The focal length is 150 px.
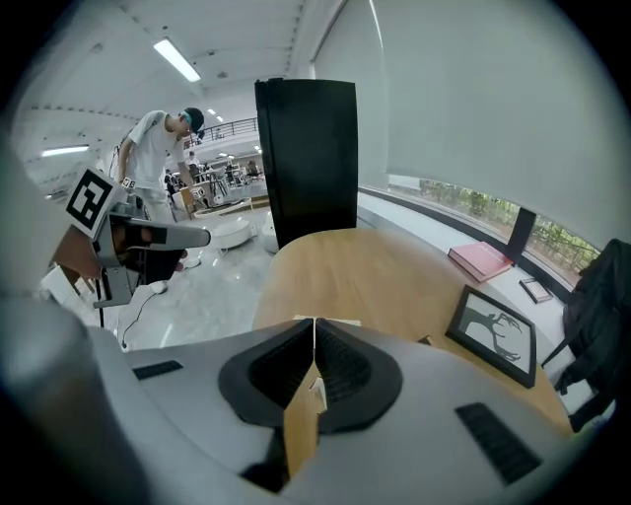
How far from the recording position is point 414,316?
0.225m

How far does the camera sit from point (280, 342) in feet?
0.238

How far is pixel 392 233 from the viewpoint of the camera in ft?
1.701

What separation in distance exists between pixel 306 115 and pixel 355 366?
2.225ft

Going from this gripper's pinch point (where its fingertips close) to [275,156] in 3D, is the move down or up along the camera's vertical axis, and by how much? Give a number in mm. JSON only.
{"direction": "up", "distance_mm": 406}

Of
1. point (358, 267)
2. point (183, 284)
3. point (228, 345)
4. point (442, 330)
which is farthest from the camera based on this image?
point (183, 284)

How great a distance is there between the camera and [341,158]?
1.806ft

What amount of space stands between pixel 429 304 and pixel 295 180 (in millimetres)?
585

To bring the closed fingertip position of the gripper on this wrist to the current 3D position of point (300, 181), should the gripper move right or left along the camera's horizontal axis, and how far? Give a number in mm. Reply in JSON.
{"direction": "left", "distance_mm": 62}

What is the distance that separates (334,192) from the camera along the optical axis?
617 millimetres

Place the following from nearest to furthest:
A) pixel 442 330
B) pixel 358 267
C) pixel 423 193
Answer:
pixel 442 330 → pixel 358 267 → pixel 423 193

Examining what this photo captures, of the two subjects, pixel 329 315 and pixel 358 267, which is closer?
pixel 329 315

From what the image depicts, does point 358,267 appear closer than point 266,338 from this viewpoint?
No

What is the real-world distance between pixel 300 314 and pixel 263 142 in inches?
22.96

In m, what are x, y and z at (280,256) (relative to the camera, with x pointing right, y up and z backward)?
(-0.108, -0.022, -0.427)

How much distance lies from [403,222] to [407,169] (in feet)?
1.071

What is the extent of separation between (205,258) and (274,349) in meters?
1.684

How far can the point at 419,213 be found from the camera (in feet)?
2.843

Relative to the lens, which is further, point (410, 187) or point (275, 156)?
point (410, 187)

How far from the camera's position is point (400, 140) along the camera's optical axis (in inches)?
27.93

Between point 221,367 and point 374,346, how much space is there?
0.073m

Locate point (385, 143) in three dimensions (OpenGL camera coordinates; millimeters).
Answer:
(459, 720, -838)

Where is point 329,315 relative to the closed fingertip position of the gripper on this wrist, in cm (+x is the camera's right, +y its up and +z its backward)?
(2.9, -6.3, -14.4)

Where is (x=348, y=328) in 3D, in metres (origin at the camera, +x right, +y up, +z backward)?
(0.020, -0.052, -0.090)

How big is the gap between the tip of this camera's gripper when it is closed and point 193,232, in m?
0.173

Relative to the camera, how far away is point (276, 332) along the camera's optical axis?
8.2 cm

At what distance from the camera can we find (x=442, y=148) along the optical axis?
0.500m
